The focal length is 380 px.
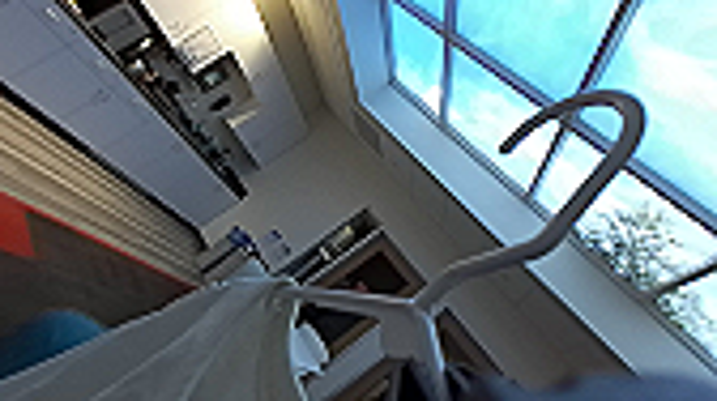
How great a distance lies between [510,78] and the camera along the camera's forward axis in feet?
10.075

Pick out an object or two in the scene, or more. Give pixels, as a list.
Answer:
- garment (181,343)
- blue sofa (44,334)
- hanger (535,241)

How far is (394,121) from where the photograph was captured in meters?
4.455
